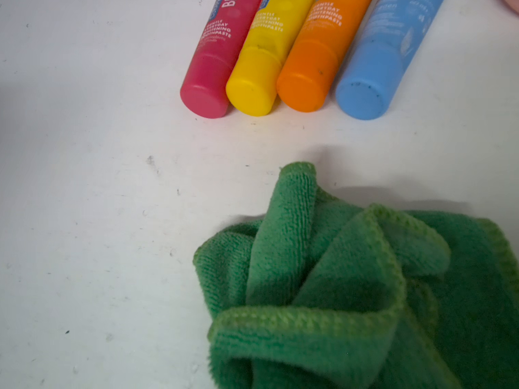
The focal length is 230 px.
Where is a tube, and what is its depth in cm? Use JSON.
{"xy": [404, 12], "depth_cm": 10.9}
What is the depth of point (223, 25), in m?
0.126
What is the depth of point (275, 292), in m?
0.072
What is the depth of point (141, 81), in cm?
14.1
